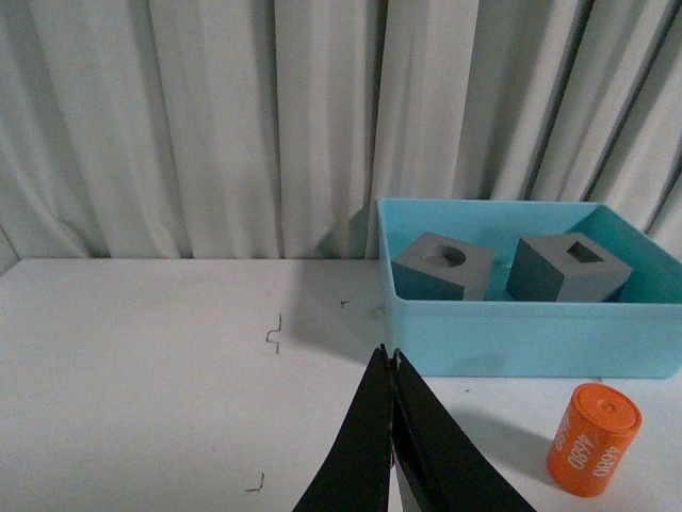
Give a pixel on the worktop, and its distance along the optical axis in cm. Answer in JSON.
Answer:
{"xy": [139, 374], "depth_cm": 44.2}

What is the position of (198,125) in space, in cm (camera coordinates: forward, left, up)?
(51.4, 17.2, 16.6)

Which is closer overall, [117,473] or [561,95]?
[117,473]

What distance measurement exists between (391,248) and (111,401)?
388 mm

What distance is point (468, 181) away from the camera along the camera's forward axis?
0.585 m

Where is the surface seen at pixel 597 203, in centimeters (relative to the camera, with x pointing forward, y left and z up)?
(58.1, -35.3, 8.1)

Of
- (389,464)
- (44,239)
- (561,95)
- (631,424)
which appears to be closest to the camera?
(389,464)

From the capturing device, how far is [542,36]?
1.547 feet

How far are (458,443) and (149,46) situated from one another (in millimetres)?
545

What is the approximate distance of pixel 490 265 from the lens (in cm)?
47.8

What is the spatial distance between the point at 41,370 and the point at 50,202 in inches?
10.01

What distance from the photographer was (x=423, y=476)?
2.67 inches

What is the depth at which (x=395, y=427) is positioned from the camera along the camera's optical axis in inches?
3.17

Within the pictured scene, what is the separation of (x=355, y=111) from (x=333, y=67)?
0.056 m

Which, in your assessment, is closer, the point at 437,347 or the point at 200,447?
the point at 200,447

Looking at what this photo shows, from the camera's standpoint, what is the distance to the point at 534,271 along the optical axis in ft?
1.649

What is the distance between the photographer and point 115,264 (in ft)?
2.025

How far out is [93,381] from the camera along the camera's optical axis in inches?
17.05
